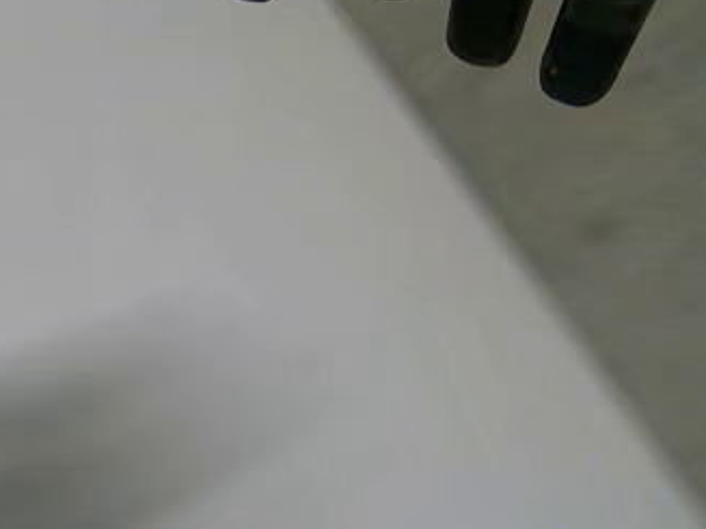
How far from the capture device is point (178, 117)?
558 millimetres

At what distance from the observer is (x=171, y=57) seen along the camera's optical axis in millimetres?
589

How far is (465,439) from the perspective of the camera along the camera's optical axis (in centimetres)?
58.1

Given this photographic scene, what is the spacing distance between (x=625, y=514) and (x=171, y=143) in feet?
1.41

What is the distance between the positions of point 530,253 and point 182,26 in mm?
359

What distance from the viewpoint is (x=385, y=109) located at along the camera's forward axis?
763mm

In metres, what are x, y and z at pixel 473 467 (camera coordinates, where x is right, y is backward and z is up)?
(0.077, -0.570, -0.133)

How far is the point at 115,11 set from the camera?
1.895ft

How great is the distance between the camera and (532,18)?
73.9 cm

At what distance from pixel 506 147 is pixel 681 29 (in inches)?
6.29

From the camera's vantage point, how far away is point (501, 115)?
767 mm

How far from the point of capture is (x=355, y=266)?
0.60 metres

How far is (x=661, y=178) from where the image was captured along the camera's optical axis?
28.06 inches

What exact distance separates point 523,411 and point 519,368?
4.0cm

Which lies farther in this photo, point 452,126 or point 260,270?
point 452,126

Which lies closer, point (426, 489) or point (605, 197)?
point (426, 489)

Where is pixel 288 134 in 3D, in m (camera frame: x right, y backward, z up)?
(-0.049, -0.633, 0.096)

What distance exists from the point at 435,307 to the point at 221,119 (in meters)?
0.21

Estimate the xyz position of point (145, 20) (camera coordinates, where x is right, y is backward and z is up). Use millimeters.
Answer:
(-147, -594, 173)

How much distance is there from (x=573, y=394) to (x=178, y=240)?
14.52 inches
